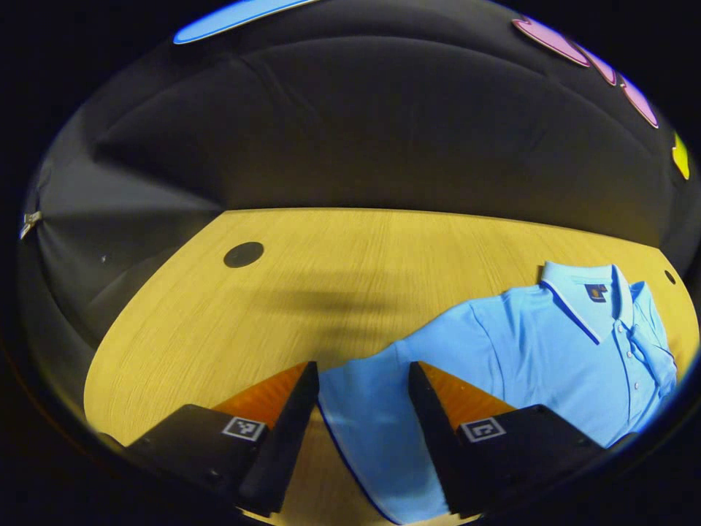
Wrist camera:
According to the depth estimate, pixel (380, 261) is 23.7 cm from the camera.
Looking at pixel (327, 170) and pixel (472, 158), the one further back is pixel (327, 170).
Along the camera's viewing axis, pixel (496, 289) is 19.6 cm out.
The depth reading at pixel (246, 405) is 8.0 cm.
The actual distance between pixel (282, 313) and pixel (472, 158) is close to 26.1 cm.
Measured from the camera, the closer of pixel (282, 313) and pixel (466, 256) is pixel (282, 313).
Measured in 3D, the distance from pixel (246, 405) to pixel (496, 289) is 22.5 cm.
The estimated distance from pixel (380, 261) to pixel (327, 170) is 13.8 cm.
